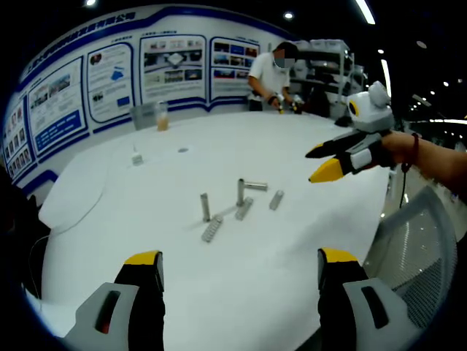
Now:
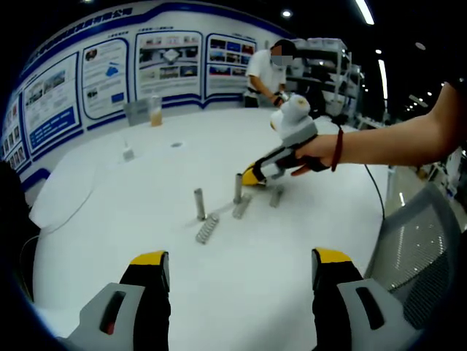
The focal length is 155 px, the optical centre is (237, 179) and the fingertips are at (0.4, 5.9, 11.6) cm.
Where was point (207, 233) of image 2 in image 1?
[212, 233]
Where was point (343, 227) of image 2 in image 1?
[339, 228]
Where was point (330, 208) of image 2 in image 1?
[327, 210]
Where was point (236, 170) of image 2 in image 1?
[239, 176]
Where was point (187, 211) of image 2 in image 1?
[192, 213]
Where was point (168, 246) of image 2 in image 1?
[171, 246]
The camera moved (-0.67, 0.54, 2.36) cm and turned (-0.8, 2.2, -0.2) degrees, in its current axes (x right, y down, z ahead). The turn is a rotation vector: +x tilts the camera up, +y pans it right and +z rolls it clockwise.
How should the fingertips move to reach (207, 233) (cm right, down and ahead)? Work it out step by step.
Same point in image 1: (212, 233)
Lens distortion: small
Without the rotation = (212, 233) rotated by (0.8, -2.2, 0.2) degrees = (206, 231)
Shift in y = 231 - 233 = -2 px, too small to triangulate
Depth by eye ≈ 21.7 cm
Right of the camera ≈ -4.4 cm
Down from the camera ≈ 8.0 cm
From the fingertips = (right, down, depth) - fingertips = (-4.4, 8.0, 21.7) - (0.4, 5.9, 11.6) = (-4.8, 2.1, 10.1) cm
Is that point where the fingertips would close? no
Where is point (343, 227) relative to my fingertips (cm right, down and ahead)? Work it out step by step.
Same point in image 1: (339, 228)
Lens distortion: too large to triangulate
Depth by eye ≈ 22.6 cm
Right of the camera ≈ 19.5 cm
Down from the camera ≈ 8.9 cm
From the fingertips = (right, down, depth) - fingertips = (19.5, 8.9, 22.6) - (0.4, 5.9, 11.6) = (19.1, 3.0, 11.0) cm
Is that point where the fingertips would close? no
